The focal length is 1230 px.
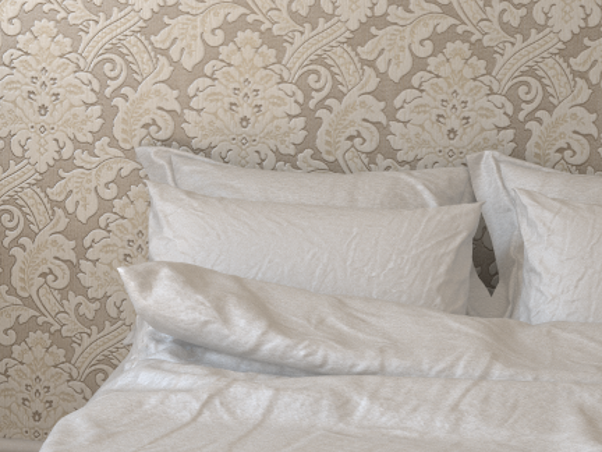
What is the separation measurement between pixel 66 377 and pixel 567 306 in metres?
0.98

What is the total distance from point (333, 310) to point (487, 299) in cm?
38

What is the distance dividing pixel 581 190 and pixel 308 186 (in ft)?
1.49

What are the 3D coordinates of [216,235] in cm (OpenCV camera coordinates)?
(-13, 1, 192)

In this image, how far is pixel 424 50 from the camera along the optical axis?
2.15m

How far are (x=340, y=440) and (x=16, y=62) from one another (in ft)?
3.53

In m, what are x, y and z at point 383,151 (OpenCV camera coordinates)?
(0.15, -0.13, 2.19)

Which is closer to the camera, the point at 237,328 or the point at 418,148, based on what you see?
the point at 237,328

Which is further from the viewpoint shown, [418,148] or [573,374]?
[418,148]

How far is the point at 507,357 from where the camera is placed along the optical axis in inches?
66.1

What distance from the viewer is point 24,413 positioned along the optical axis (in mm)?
2345

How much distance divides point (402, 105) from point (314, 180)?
234mm

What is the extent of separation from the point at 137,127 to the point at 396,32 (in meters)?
0.50

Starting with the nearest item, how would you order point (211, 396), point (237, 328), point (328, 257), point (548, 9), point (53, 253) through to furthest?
point (211, 396), point (237, 328), point (328, 257), point (548, 9), point (53, 253)

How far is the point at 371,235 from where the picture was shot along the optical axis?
6.26 feet

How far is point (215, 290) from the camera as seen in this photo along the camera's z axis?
173 cm

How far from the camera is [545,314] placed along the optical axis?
186 cm

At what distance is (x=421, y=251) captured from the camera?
1.90 metres

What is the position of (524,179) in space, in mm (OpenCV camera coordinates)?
(379, -80, 2075)

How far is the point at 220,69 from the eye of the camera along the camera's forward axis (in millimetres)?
2194

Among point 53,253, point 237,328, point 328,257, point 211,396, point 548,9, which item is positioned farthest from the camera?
point 53,253

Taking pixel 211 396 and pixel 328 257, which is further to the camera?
pixel 328 257

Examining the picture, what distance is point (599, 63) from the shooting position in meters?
2.13
